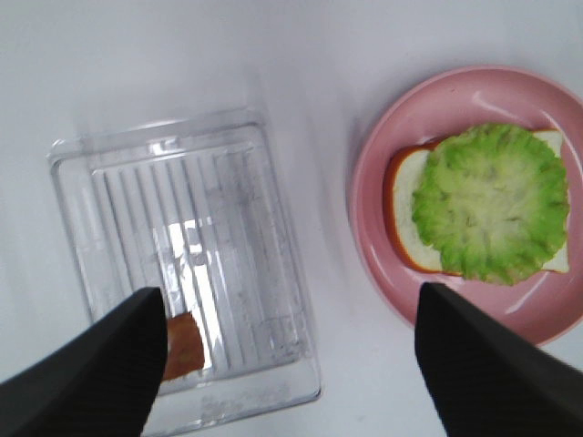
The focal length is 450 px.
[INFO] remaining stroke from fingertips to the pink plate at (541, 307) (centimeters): 19
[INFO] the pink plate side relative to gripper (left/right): right
